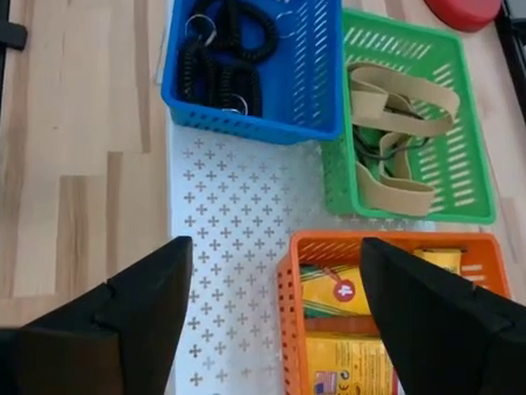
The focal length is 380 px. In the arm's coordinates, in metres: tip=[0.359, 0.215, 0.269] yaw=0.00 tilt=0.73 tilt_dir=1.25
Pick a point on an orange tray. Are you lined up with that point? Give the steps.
Orange tray: at (334, 247)
Where the gripper would land if it went straight down: (170, 295)
Gap right in the image ≈ 0.078 m
Gap up in the image ≈ 0.022 m
Image right, in the arm's axes = (cos(yaw), sin(yaw)) = (cos(0.00), sin(0.00)) = (1.000, 0.000)
Image up, in the arm's axes = (-sin(yaw), cos(yaw)) = (0.000, 1.000)
Move = gap right × image right + gap up × image up = 0.078 × (1.000, 0.000) + 0.022 × (0.000, 1.000) = (0.078, 0.022) m
Goal = tip + move = (0.359, 0.215) + (0.078, 0.022) = (0.437, 0.237) m
Distance to move = √(0.078² + 0.022²) = 0.081 m
Lined up (within 0.02 m)? 0.081 ≥ 0.02, so no
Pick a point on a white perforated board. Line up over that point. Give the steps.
White perforated board: at (230, 268)
Where the gripper would land if it went straight down: (170, 295)
Gap right in the image ≈ 0.023 m
Gap up in the image ≈ 0.012 m
Image right, in the arm's axes = (cos(yaw), sin(yaw)) = (cos(0.00), sin(0.00)) = (1.000, 0.000)
Image up, in the arm's axes = (-sin(yaw), cos(yaw)) = (0.000, 1.000)
Move = gap right × image right + gap up × image up = 0.023 × (1.000, 0.000) + 0.012 × (0.000, 1.000) = (0.023, 0.012) m
Goal = tip + move = (0.359, 0.215) + (0.023, 0.012) = (0.382, 0.227) m
Distance to move = √(0.023² + 0.012²) = 0.026 m
Lined up before moving (within 0.02 m)? 0.026 ≥ 0.02, so no
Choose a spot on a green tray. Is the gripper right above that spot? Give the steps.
Green tray: at (474, 174)
Where the gripper would land if it went straight down: (170, 295)
Gap right in the image ≈ 0.190 m
Gap up in the image ≈ 0.079 m
Image right, in the arm's axes = (cos(yaw), sin(yaw)) = (cos(0.00), sin(0.00)) = (1.000, 0.000)
Image up, in the arm's axes = (-sin(yaw), cos(yaw)) = (0.000, 1.000)
Move = gap right × image right + gap up × image up = 0.190 × (1.000, 0.000) + 0.079 × (0.000, 1.000) = (0.190, 0.079) m
Goal = tip + move = (0.359, 0.215) + (0.190, 0.079) = (0.549, 0.294) m
Distance to move = √(0.190² + 0.079²) = 0.206 m
Lined up (within 0.02 m)? 0.206 ≥ 0.02, so no
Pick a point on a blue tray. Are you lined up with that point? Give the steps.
Blue tray: at (317, 86)
Where the gripper would land if it went straight down: (170, 295)
Gap right in the image ≈ 0.074 m
Gap up in the image ≈ 0.136 m
Image right, in the arm's axes = (cos(yaw), sin(yaw)) = (cos(0.00), sin(0.00)) = (1.000, 0.000)
Image up, in the arm's axes = (-sin(yaw), cos(yaw)) = (0.000, 1.000)
Move = gap right × image right + gap up × image up = 0.074 × (1.000, 0.000) + 0.136 × (0.000, 1.000) = (0.074, 0.136) m
Goal = tip + move = (0.359, 0.215) + (0.074, 0.136) = (0.433, 0.351) m
Distance to move = √(0.074² + 0.136²) = 0.155 m
Lined up (within 0.02 m)? 0.155 ≥ 0.02, so no
